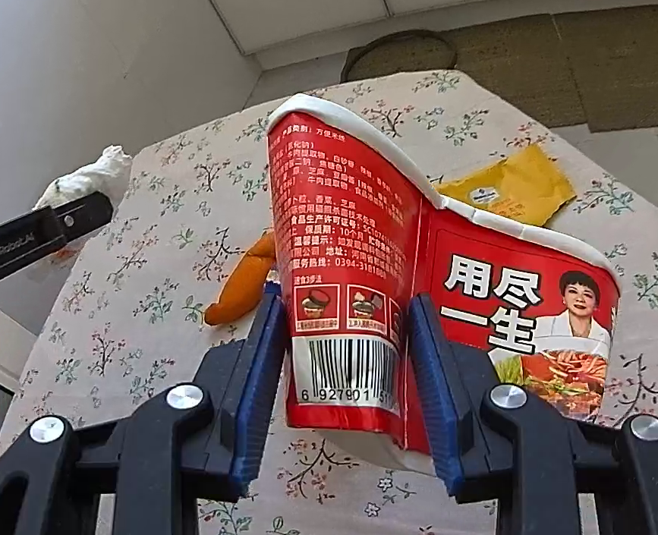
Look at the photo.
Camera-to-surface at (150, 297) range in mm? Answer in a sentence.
The depth at the surface at (150, 297) is 435 millimetres.
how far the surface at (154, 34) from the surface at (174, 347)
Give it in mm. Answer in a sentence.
The straight-line distance between the surface at (154, 34) and the surface at (174, 347) is 712 millimetres.
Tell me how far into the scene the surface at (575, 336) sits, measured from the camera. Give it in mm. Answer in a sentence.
The depth of the surface at (575, 336) is 134 millimetres.
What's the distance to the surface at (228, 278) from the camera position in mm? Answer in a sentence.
Relative to the camera, the surface at (228, 278) sits at a depth of 409 millimetres.
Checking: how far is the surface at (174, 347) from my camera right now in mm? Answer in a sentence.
Looking through the camera, the surface at (174, 347) is about 391 millimetres away.
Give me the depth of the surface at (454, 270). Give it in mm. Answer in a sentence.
The range from the camera to the surface at (454, 270) is 141 millimetres.
